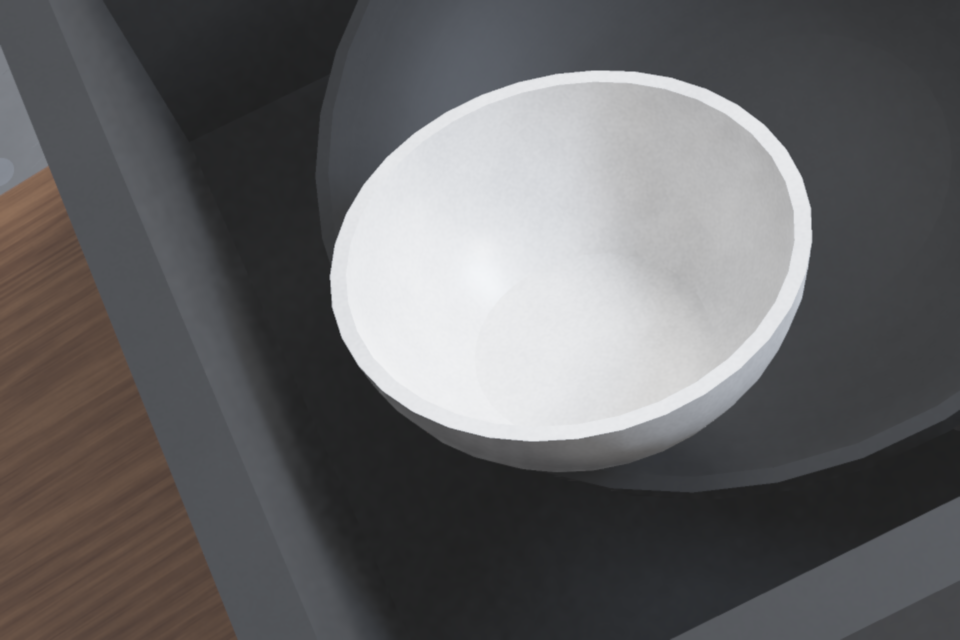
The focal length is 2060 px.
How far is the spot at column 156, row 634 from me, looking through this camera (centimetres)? Somewhere near 50.1 centimeters.
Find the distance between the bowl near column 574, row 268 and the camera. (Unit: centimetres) The camera is 41.8 centimeters from the bowl near column 574, row 268.
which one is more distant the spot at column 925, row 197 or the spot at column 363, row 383 The spot at column 363, row 383, I'd say.
